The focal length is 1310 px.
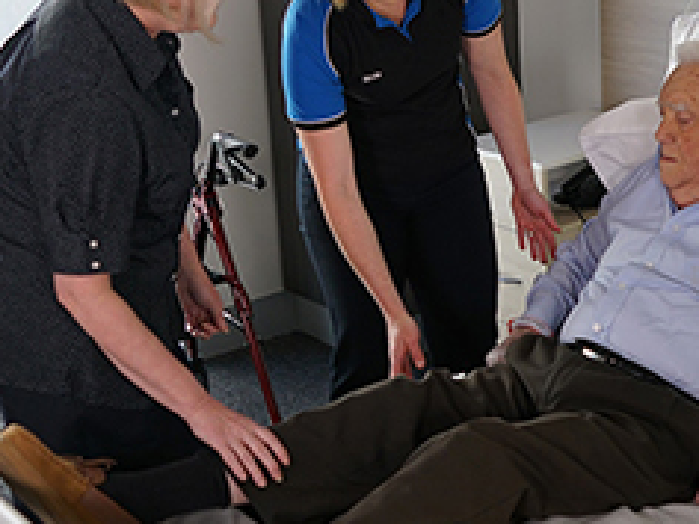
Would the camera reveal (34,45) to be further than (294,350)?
No

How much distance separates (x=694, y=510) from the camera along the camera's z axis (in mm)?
1818

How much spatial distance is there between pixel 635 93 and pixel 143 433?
2.05 meters

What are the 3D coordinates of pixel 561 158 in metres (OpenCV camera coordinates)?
(0.51, -0.25, 3.14)

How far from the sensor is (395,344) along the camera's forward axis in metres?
2.28

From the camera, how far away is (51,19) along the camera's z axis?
164 cm

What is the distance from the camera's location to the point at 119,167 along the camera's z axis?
1.63 meters

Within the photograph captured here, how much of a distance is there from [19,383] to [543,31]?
2231 mm

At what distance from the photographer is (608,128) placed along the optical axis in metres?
2.44

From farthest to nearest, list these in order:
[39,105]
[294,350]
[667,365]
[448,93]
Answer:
[294,350] > [448,93] > [667,365] > [39,105]

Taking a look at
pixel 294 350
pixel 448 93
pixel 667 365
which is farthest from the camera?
pixel 294 350

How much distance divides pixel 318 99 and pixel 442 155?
31 cm

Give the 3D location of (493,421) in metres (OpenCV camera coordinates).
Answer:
(0.21, 0.23, 1.87)

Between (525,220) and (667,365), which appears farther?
(525,220)

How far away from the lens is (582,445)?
6.08ft

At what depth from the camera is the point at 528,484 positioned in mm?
1793

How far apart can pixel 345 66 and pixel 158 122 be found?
2.31ft

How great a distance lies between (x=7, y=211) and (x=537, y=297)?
100cm

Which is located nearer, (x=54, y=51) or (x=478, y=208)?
(x=54, y=51)

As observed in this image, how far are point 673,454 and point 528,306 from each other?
1.71 feet

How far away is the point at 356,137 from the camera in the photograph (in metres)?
2.46

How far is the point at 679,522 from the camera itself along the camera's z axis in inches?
70.4

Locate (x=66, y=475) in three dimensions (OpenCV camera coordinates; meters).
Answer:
(-0.35, 0.27, 1.71)
